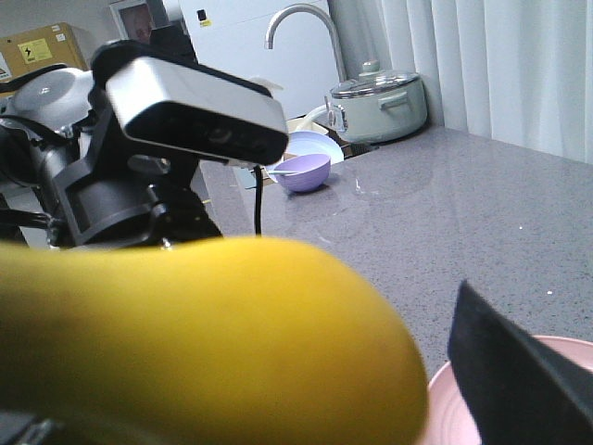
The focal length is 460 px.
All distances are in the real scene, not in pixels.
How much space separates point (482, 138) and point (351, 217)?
417 millimetres

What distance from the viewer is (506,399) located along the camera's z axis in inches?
3.52

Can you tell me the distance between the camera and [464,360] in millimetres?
108

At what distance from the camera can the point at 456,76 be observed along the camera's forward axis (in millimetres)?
1074

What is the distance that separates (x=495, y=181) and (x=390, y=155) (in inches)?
11.99

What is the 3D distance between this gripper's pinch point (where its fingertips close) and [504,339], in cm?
4.7

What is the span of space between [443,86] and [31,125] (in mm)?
1056

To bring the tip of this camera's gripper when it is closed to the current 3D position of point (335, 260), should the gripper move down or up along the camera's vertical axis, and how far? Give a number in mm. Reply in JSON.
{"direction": "up", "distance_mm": 23}

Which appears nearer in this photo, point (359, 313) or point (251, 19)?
point (359, 313)

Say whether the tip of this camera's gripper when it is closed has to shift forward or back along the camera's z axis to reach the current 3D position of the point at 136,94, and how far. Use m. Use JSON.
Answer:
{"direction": "forward", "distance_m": 0.046}

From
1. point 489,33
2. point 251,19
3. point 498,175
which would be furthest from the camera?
point 251,19

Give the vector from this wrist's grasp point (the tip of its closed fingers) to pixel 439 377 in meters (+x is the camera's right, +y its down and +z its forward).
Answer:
(0.128, 0.117, 0.296)

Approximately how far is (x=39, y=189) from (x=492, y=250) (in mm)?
548

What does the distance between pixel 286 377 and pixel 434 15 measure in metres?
1.165

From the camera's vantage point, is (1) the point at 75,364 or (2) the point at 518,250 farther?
(2) the point at 518,250

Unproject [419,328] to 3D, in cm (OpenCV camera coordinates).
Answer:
(14.0, 13.0, 51.2)

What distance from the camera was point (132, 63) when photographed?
16.6 cm

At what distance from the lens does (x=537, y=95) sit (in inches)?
33.38

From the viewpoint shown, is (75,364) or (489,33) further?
(489,33)

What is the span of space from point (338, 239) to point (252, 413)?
69.6cm

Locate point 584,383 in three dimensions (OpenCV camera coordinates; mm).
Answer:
(47, 28, 75)

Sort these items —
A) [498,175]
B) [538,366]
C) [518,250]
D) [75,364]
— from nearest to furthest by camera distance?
[75,364] < [538,366] < [518,250] < [498,175]

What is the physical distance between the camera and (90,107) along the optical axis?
261mm

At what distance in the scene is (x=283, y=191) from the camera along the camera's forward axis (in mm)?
1024

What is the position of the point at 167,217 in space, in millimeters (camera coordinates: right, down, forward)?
(-52, 2, 187)

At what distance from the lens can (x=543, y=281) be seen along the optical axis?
536 millimetres

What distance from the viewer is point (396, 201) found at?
2.729ft
